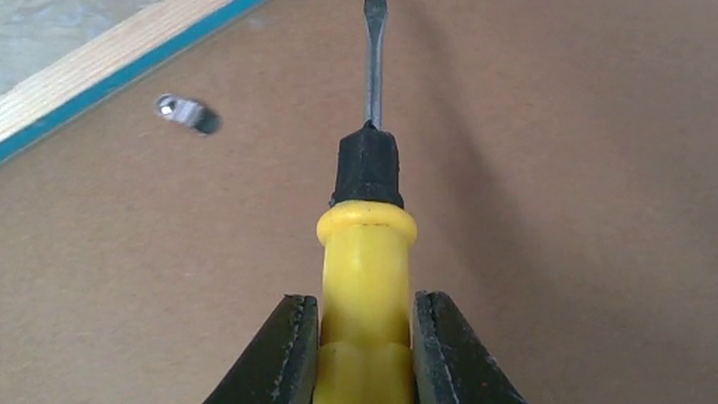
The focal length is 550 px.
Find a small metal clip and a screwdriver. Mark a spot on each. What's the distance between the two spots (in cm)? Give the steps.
Small metal clip: at (182, 110), depth: about 18.1 cm
Screwdriver: at (363, 401), depth: about 8.0 cm
Difference in the image plane: about 7.6 cm
Depth difference = 18.1 - 8.0 = 10.1 cm
Straight-line distance = sqrt(difference in the image plane^2 + depth difference^2) = sqrt(7.6^2 + 10.1^2) = 12.6 cm
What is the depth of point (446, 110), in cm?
17.6
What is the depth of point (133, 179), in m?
0.177
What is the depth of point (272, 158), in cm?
17.7
